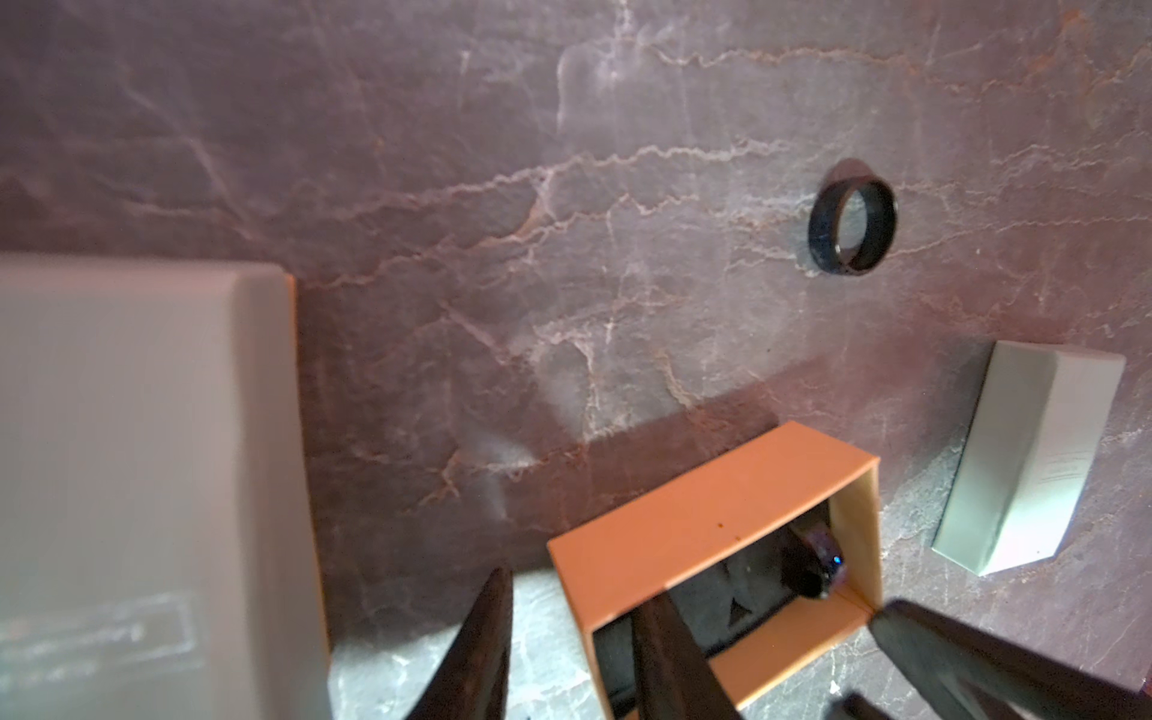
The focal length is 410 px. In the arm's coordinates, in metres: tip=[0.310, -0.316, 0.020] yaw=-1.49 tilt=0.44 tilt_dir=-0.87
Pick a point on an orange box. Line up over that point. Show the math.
Orange box: pixel (645, 546)
Where the gripper would land: (572, 586)
Error right in the image ≈ 0.013 m
Error up in the image ≈ 0.013 m
Image right, in the arm's axes = (cos(yaw), sin(yaw)) = (cos(-1.49), sin(-1.49)) = (0.081, -0.997)
Image up, in the arm's axes = (-sin(yaw), cos(yaw)) = (0.997, 0.081)
Move = error right × image right + error up × image up = 0.013 × (0.081, -0.997) + 0.013 × (0.997, 0.081) = (0.014, -0.012) m
Target = tip + move = (0.310, -0.316) + (0.014, -0.012) = (0.324, -0.328) m
Length of the move = √(0.014² + (-0.012)²) = 0.018 m
Lined up before moving (within 0.02 m)? 0.018 < 0.02, so yes
